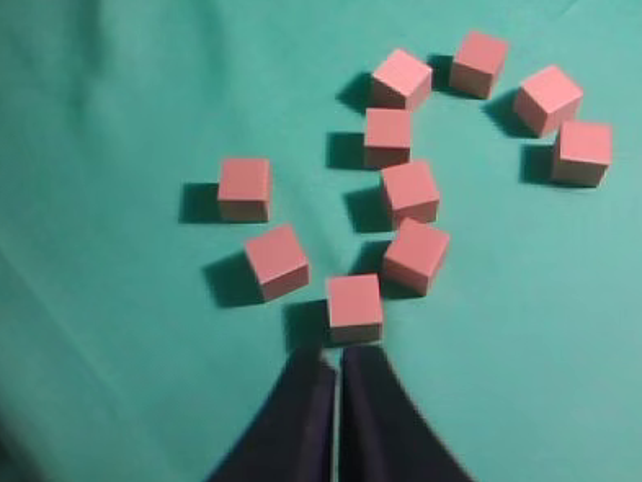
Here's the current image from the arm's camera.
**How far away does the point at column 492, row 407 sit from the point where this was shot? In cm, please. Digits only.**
46

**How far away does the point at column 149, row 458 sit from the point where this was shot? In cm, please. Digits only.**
46

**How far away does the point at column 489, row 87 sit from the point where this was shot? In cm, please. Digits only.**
55

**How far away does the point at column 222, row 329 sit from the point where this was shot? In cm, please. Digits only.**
49

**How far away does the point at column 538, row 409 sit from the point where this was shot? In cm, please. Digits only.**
46

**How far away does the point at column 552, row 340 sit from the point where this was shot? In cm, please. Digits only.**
48

